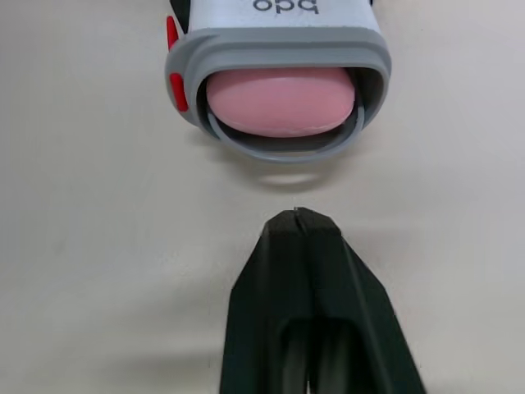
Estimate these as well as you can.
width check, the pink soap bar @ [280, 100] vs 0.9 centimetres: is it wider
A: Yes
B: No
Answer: A
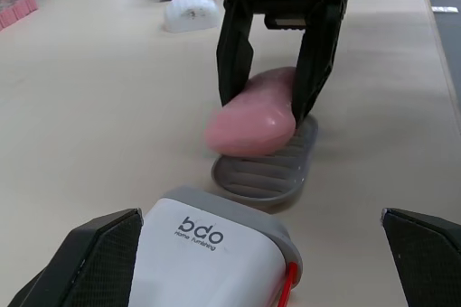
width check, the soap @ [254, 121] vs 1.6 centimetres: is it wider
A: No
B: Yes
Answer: B
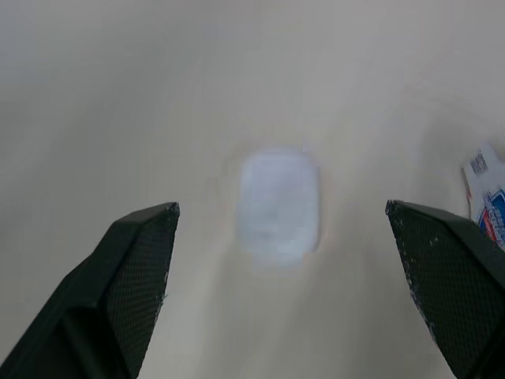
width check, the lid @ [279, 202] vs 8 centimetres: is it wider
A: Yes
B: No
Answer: B
